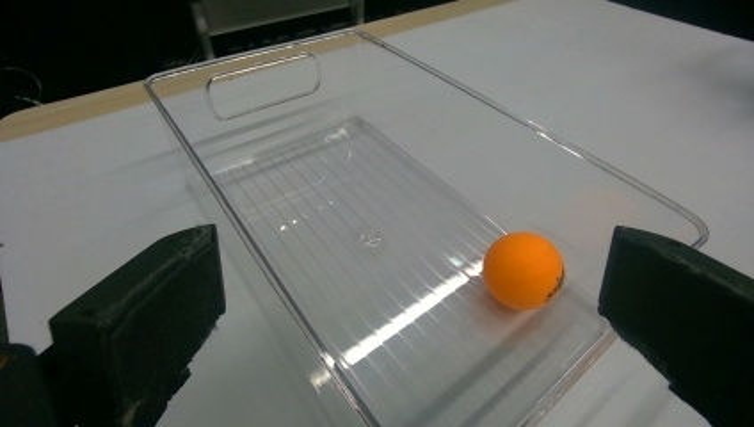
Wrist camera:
Question: Width of the ball please. Give it in cm. Just the number.
Answer: 4.0

Question: which one closer to camera, the ball or the tray?
Answer: ball

Question: how far apart the tray at pixel (267, 84) and the ball at pixel (525, 269)
Give it in cm. Just the number.
Answer: 32.2

